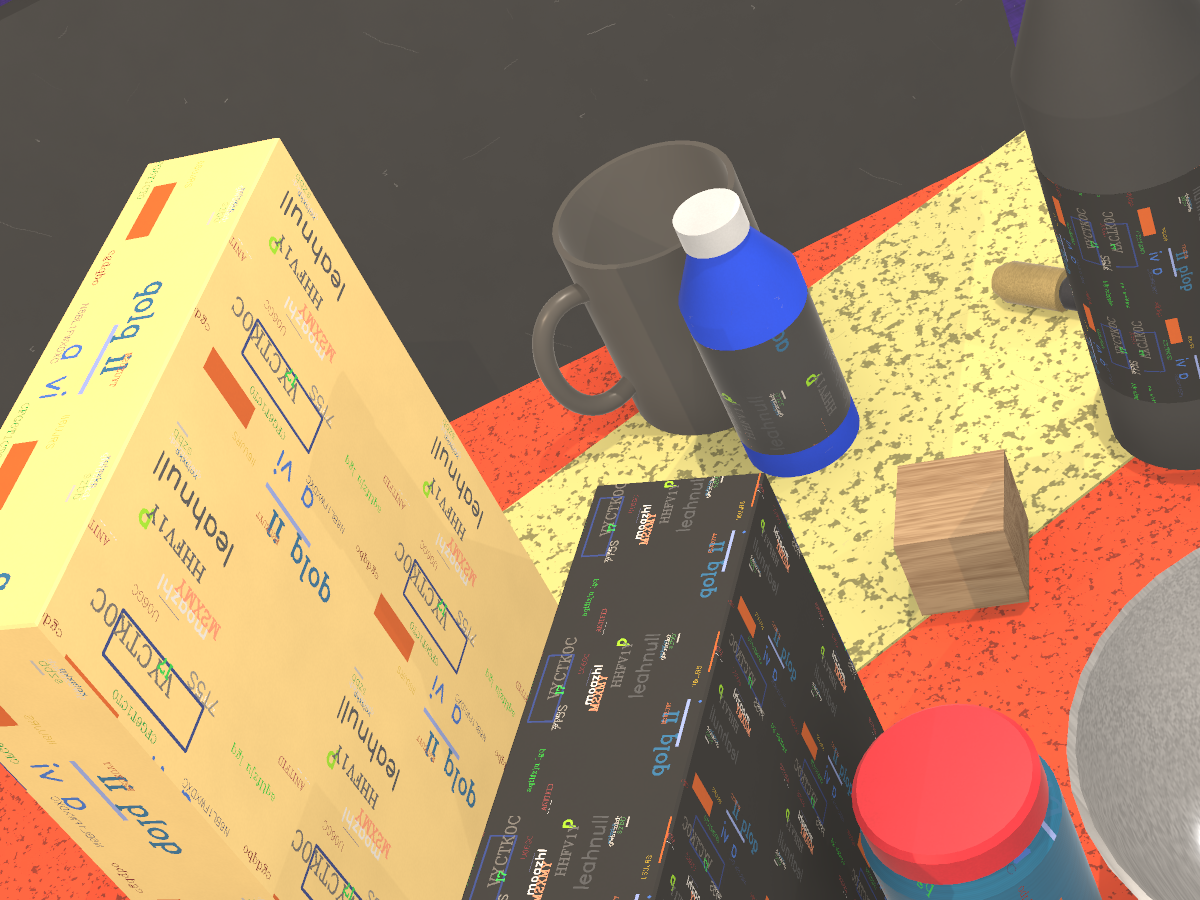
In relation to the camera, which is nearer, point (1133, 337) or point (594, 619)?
point (594, 619)

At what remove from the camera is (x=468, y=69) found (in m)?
1.298

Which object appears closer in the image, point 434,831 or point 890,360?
point 434,831

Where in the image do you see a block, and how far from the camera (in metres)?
(962,533), 0.786 metres

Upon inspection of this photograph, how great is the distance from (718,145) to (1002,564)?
64.6cm

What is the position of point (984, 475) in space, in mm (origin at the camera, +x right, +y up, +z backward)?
(155, -10, -803)

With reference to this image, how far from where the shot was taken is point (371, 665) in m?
0.674

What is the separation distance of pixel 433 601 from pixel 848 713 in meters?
0.156

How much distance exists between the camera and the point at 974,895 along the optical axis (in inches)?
23.36

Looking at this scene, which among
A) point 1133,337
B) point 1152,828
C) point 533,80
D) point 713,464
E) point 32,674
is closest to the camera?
point 32,674

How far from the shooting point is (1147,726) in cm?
70.9

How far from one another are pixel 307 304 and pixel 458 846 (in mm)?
203

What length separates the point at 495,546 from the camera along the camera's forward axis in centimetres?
76.8

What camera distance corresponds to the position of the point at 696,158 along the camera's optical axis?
0.935 meters

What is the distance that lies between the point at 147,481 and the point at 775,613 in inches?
7.54

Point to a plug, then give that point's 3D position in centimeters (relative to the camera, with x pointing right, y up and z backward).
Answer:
[1033, 286], at (19.8, 7.5, -91.2)

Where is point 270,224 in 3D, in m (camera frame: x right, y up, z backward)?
(-0.107, 0.073, -0.647)

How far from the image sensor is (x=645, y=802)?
53.7 centimetres

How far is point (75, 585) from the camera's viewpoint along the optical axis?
1.765 feet
